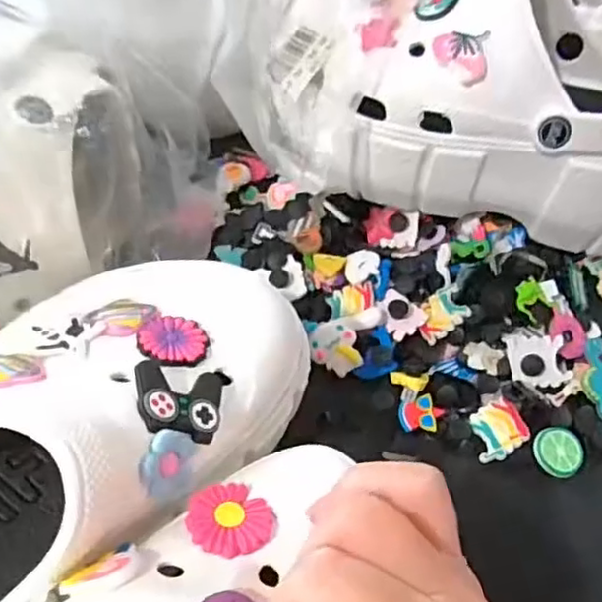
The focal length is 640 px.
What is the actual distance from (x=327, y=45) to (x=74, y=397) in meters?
0.245

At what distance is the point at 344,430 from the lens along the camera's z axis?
1.041 ft

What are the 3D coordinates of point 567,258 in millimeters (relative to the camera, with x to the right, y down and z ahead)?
(163, -25, 391)

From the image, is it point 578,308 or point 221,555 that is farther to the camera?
point 578,308

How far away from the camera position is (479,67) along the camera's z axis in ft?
1.119

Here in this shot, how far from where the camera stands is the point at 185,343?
247mm

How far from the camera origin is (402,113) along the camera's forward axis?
359mm

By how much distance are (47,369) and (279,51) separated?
229 millimetres

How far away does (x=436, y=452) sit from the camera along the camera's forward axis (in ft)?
1.027

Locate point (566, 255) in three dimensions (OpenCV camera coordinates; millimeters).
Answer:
(163, -27, 392)

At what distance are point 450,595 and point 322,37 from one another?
304mm

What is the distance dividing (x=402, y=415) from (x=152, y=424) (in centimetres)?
15.0

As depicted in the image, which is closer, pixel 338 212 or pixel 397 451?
pixel 397 451

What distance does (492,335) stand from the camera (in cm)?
35.4

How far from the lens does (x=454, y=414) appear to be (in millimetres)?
324

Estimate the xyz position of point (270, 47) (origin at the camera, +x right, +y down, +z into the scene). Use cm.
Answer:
(-1.5, -13.5, 37.7)

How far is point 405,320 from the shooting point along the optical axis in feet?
1.187

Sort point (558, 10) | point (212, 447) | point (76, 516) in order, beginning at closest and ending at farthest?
point (76, 516) < point (212, 447) < point (558, 10)

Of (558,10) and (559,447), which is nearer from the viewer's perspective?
(559,447)

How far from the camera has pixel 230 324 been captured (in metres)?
0.260

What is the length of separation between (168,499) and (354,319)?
0.170m

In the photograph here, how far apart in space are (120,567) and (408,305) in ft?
0.744

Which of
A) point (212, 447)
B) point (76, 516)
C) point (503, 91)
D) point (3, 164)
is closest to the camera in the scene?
point (76, 516)
